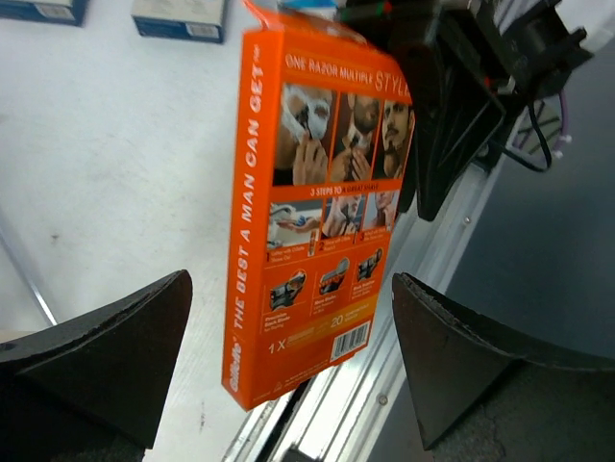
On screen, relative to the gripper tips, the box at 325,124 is higher.
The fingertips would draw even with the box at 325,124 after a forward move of 0.056 m.
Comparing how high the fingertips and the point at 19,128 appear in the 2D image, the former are lower.
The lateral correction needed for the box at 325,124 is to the right.
